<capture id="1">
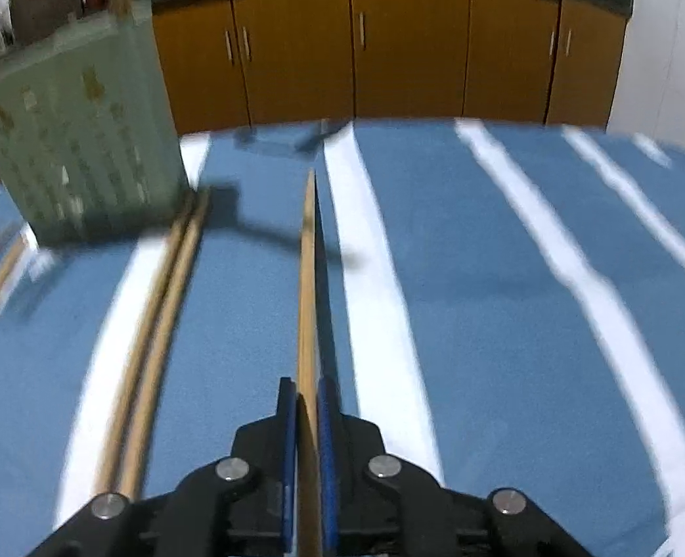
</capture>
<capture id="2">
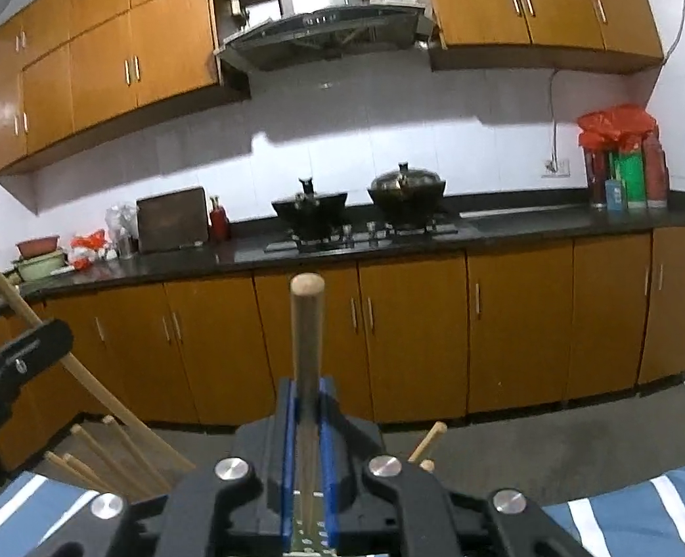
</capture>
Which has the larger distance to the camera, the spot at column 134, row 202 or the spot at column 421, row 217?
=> Probably the spot at column 134, row 202.
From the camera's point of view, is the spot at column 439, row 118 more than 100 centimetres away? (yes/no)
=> Yes.
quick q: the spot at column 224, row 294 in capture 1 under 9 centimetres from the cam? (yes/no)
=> No.
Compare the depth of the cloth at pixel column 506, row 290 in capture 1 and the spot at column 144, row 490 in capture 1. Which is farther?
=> The cloth at pixel column 506, row 290 in capture 1 is the farther one.
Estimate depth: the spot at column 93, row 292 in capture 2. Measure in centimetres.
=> That's 154.5 centimetres.
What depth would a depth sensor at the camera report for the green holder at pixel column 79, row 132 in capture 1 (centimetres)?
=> Depth: 19.4 centimetres.
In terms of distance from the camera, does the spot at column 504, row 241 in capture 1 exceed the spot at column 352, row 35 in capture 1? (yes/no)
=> No.
